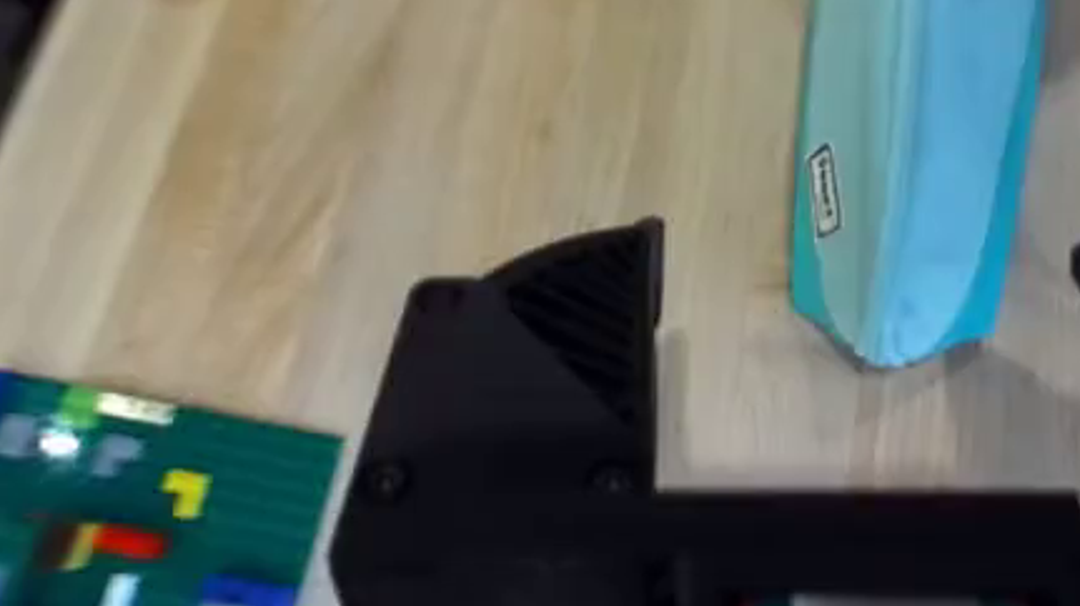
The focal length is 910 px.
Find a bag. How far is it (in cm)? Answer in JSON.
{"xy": [925, 66], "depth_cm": 30.0}
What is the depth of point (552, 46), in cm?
42.0
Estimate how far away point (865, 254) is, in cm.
31.6
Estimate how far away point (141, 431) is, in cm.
38.8
